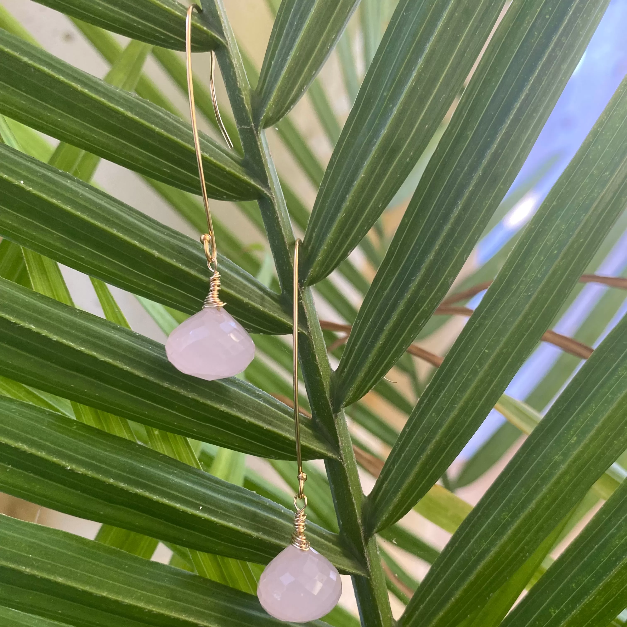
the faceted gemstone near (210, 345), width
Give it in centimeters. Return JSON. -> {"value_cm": 1.2}
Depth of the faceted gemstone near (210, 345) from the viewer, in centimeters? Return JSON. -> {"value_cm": 9.4}
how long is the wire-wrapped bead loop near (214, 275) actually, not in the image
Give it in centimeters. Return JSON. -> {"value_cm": 1.0}
